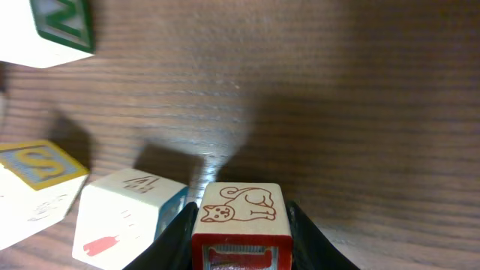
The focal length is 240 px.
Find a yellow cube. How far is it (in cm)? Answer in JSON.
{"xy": [42, 175], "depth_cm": 10.2}
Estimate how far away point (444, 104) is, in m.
0.093
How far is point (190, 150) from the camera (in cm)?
11.1
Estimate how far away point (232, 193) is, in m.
0.092
